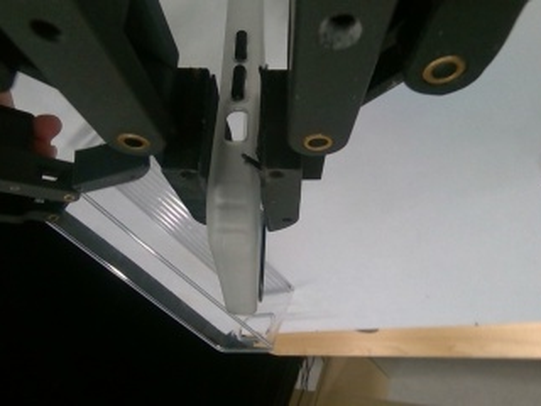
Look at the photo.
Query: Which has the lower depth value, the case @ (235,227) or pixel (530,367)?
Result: The case @ (235,227).
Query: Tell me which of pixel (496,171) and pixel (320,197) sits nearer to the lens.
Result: Pixel (496,171).
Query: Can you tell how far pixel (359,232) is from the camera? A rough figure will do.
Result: 31 cm.
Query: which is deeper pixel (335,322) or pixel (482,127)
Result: Pixel (335,322).
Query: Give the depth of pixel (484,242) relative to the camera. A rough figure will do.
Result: 27 cm.
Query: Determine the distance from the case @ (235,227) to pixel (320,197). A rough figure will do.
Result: 22 cm.
